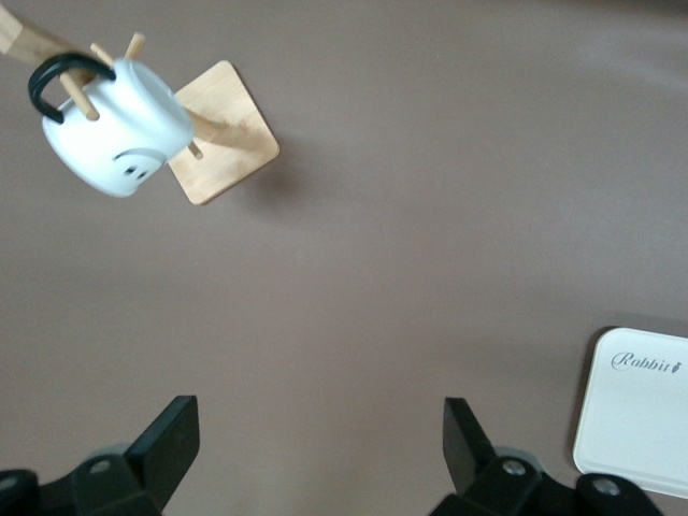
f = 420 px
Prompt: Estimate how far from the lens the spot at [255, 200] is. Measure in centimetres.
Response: Its depth is about 63.0 centimetres.

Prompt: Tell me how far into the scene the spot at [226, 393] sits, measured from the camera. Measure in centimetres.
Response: 65.9 centimetres or so.

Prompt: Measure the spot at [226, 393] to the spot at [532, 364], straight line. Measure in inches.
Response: My estimate is 18.4 inches.

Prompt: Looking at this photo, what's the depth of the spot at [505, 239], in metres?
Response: Roughly 0.587 metres from the viewpoint.

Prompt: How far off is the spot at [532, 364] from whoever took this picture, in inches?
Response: The depth is 23.4 inches.

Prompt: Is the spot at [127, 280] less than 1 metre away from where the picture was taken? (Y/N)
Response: Y

